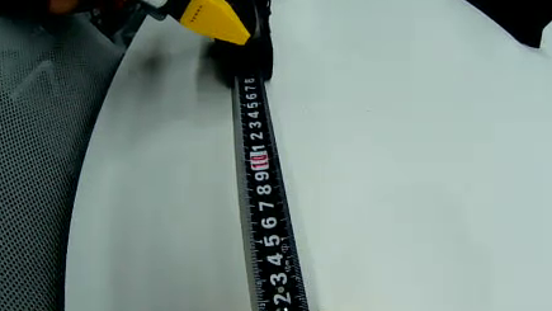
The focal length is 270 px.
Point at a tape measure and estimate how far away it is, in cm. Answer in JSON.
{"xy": [283, 309], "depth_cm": 11.4}
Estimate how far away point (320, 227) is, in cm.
15.1
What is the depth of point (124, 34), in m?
1.05
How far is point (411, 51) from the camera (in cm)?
23.0
